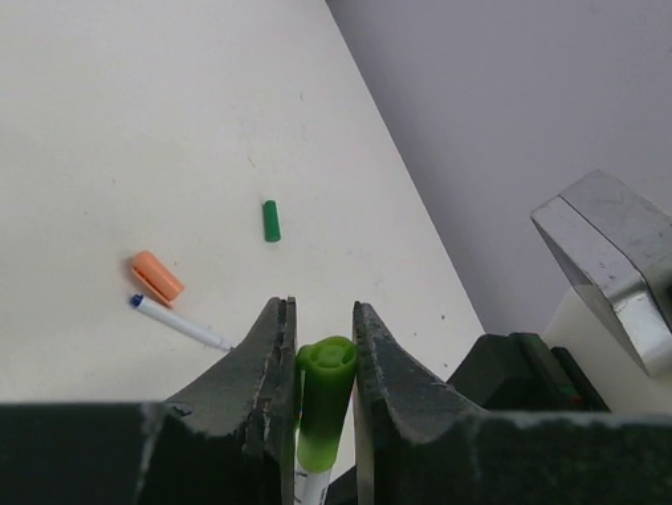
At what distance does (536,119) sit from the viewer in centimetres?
67.1

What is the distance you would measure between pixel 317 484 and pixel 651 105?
0.626 meters

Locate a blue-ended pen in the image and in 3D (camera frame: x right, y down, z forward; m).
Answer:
[178,321], at (-0.114, 0.050, 0.373)

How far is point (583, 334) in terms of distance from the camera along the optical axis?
0.163 m

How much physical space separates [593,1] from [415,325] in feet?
1.435

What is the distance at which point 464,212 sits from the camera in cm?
74.4

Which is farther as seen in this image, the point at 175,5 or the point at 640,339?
the point at 175,5

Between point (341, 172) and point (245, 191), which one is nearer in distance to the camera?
point (245, 191)

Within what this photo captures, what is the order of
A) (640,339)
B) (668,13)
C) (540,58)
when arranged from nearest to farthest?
1. (640,339)
2. (668,13)
3. (540,58)

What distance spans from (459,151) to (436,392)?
27.24 inches

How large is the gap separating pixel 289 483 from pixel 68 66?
40.2 cm

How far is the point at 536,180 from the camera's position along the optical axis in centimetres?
68.1

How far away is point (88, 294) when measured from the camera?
1.114 ft

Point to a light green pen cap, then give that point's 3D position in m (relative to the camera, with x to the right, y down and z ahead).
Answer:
(324, 387), at (-0.003, 0.031, 0.119)

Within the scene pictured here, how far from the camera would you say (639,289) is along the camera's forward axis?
0.115 m

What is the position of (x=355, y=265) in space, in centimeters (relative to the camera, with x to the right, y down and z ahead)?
(2.1, 1.4, 56.0)

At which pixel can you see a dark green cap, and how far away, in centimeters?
[271,219], 48.5 centimeters

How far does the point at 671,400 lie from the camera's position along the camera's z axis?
130 mm

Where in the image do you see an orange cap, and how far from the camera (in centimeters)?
(155, 277), 36.1 centimeters

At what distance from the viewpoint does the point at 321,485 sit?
0.477 ft

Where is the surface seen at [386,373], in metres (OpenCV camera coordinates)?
(0.009, 0.022, 0.093)
